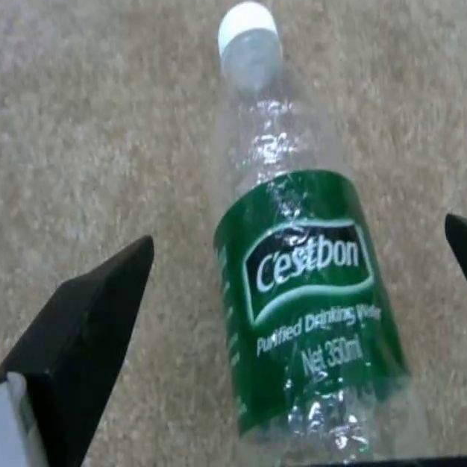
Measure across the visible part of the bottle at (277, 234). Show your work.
True size ≈ 5.4 cm
Endpoints: (214, 242), (366, 225)
Size in pixels = √((366 - 214)² + (242 - 225)²) = 153 px
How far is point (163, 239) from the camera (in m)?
0.173
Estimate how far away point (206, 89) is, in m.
0.208
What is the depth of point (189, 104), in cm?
20.3
